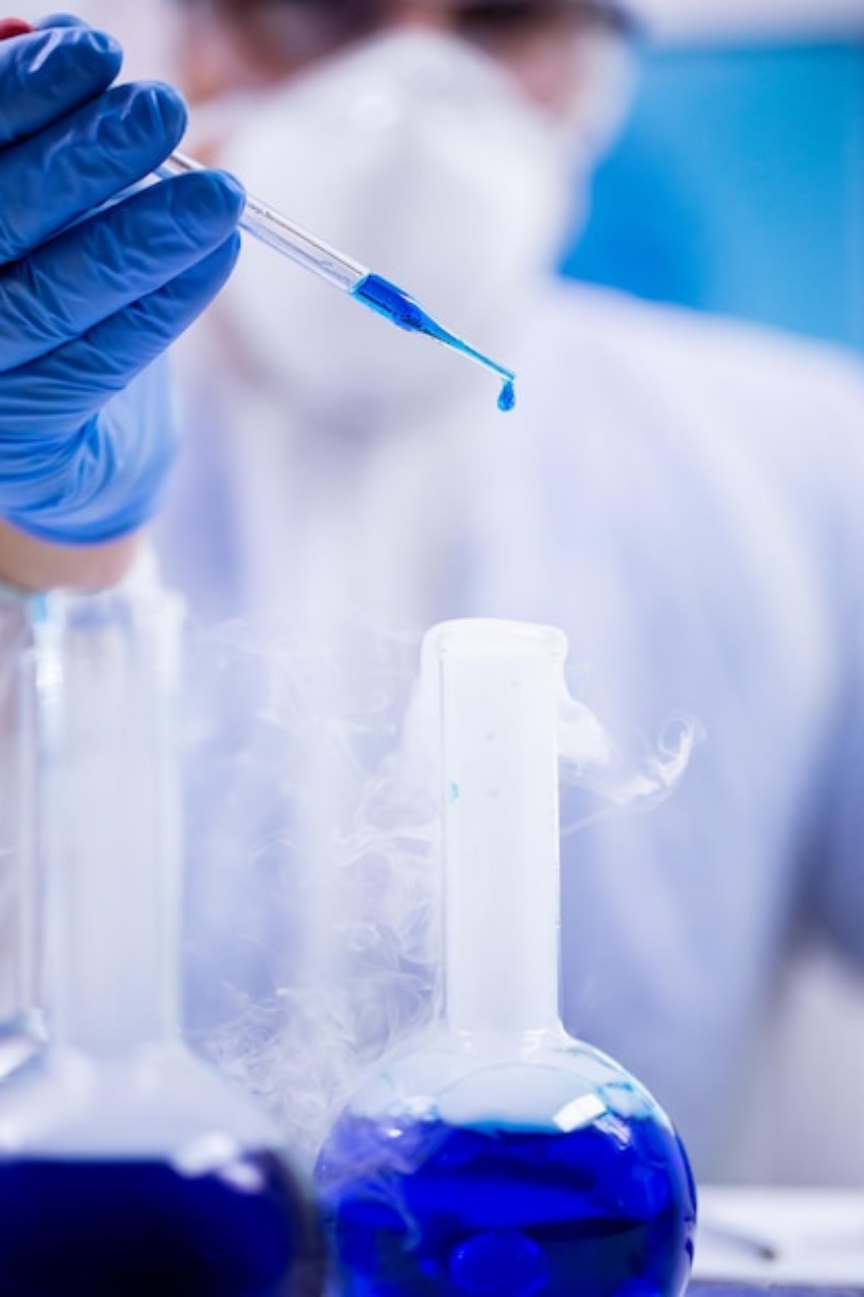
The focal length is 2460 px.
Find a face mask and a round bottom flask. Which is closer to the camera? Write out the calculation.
Face mask: pixel (394, 214), depth ≈ 95.7 cm
Round bottom flask: pixel (504, 1057), depth ≈ 49.0 cm
Comparison: 49.0 < 95.7
Closer to the camera: round bottom flask
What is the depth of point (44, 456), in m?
0.60
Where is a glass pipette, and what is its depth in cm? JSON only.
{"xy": [344, 274], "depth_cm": 52.6}
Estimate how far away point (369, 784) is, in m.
0.58
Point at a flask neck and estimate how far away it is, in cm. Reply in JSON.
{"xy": [108, 819], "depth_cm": 46.5}
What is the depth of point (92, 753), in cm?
46.6
